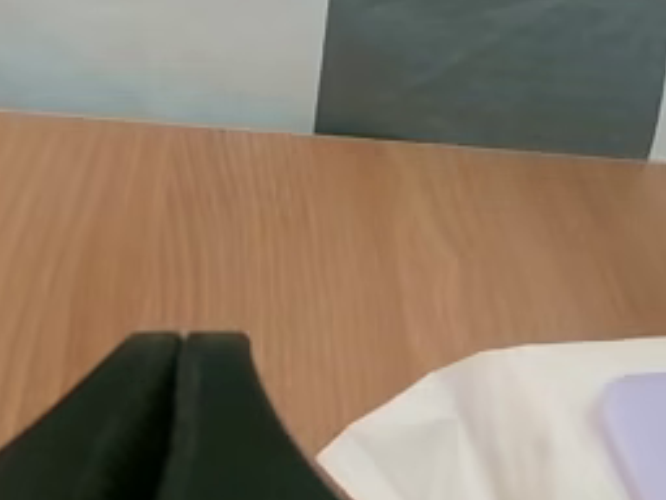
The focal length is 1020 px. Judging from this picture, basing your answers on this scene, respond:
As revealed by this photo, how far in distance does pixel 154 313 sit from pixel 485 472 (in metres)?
0.159

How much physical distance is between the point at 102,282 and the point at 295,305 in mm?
71

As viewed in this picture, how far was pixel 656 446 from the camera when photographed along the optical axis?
0.219 metres

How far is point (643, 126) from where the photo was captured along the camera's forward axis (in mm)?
466

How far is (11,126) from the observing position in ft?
1.508

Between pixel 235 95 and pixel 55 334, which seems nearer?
pixel 55 334

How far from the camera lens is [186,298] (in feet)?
1.211

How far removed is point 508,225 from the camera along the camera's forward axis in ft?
1.394

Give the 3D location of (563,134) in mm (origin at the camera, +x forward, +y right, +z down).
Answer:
(465, 106, -54)

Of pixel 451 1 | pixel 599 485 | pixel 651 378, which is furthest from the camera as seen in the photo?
pixel 451 1

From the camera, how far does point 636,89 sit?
1.498ft

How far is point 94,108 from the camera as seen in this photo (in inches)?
17.89

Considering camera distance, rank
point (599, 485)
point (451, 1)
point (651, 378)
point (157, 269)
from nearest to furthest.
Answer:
point (599, 485) < point (651, 378) < point (157, 269) < point (451, 1)

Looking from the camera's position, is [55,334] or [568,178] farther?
[568,178]

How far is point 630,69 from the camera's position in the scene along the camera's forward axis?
452mm

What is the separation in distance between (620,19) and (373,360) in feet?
0.655

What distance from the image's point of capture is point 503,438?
23.9cm

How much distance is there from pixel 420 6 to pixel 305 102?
0.218 feet

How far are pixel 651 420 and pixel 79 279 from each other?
0.726ft

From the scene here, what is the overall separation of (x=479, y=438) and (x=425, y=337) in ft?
0.393

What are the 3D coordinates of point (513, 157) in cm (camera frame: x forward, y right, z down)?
(47.2, 8.4, -4.3)

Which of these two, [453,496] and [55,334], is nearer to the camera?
[453,496]

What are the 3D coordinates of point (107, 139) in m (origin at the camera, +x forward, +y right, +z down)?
(0.458, -0.103, -0.051)
